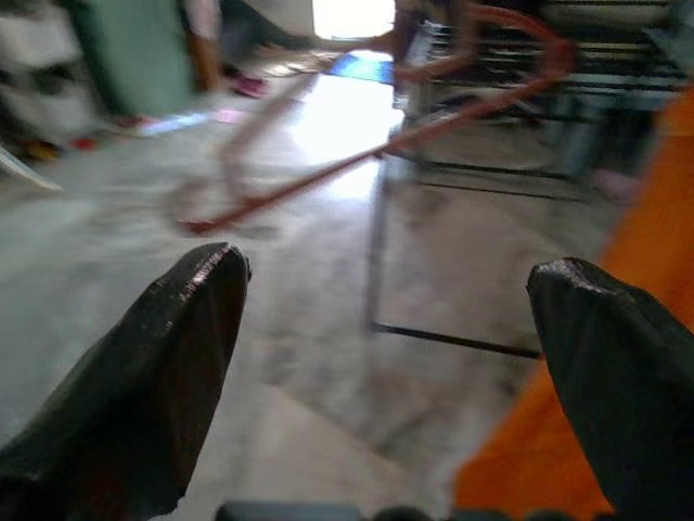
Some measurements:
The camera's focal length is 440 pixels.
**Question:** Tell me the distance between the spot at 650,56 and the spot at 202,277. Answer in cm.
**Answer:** 126.2 cm

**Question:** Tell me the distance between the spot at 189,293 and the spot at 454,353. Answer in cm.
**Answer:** 96.1 cm

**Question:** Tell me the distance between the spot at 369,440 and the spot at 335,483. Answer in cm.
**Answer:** 10.0 cm

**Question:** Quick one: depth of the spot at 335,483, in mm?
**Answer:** 803 mm

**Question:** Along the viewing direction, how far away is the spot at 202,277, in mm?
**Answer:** 77 mm

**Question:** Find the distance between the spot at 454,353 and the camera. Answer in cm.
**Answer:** 97.3 cm

